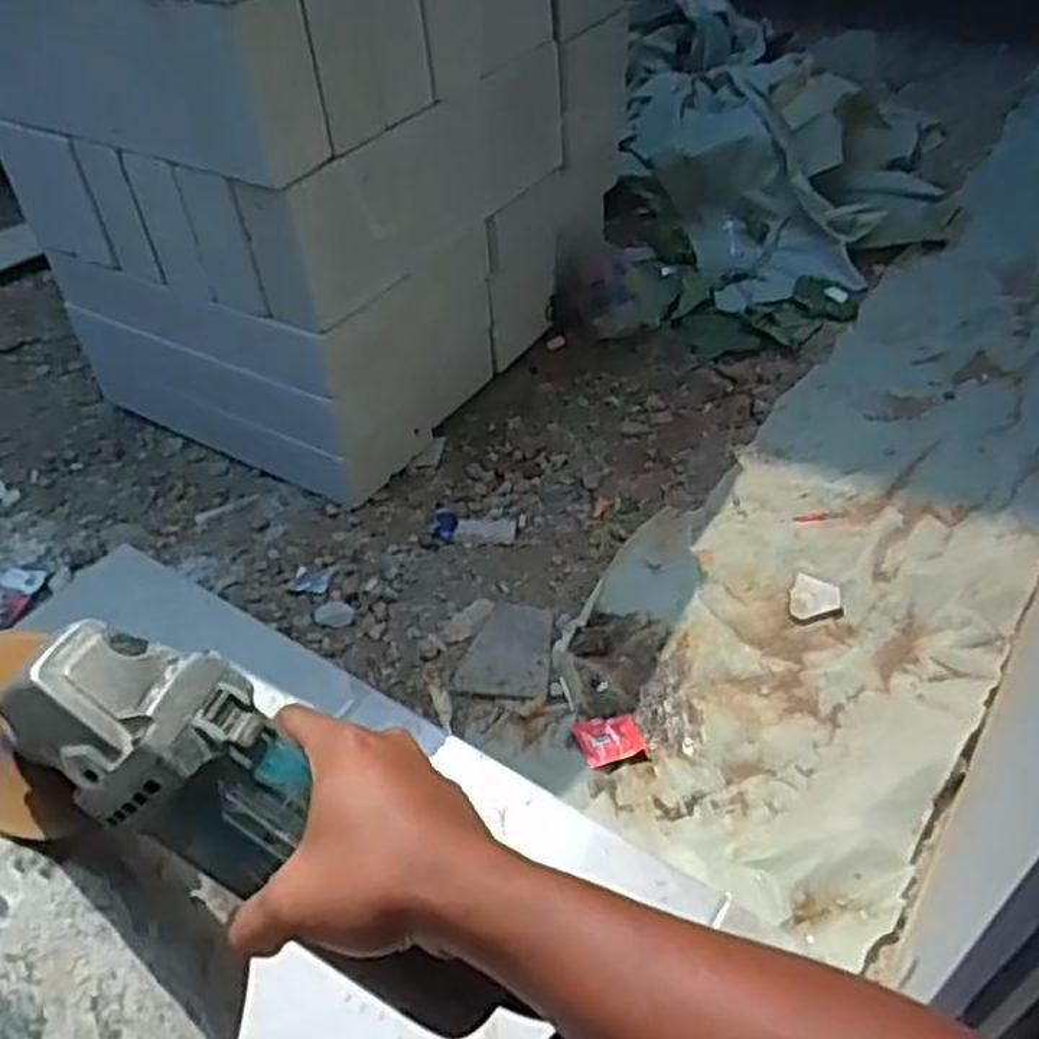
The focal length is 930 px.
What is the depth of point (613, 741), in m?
1.123
